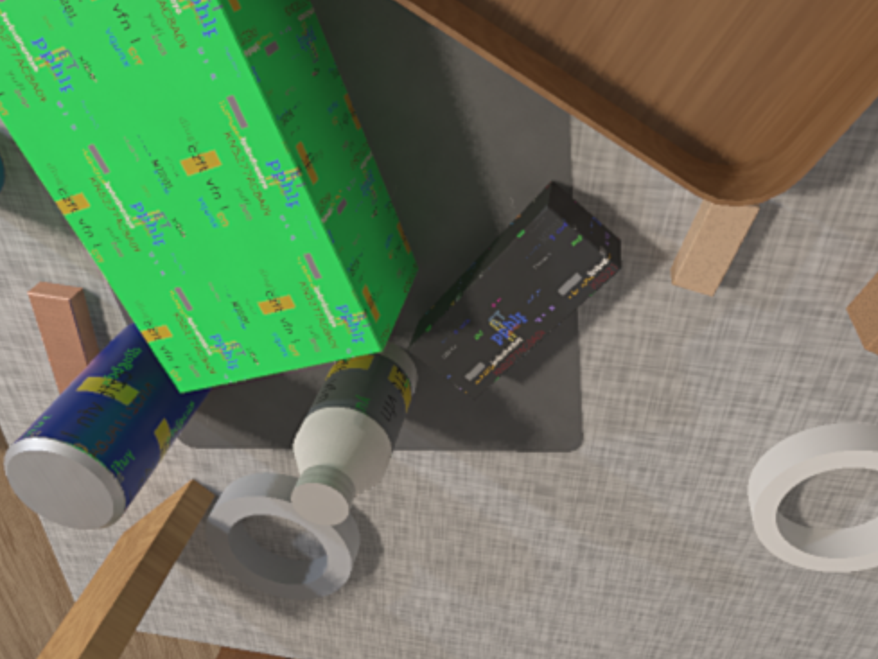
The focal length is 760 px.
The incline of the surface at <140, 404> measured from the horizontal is 90 deg.
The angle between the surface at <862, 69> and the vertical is 0 deg.
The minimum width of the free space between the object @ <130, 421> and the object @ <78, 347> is 1.5 centimeters.
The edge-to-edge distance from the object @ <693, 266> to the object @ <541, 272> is 3.0 centimeters.
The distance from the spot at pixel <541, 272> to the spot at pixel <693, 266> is 7.6 centimeters.
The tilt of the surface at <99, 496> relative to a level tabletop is 1 deg.
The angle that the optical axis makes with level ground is 56 deg.
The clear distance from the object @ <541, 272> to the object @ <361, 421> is 2.4 centimeters.
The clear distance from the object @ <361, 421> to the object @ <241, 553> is 9.2 centimeters.
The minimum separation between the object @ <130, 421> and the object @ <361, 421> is 8.2 centimeters.
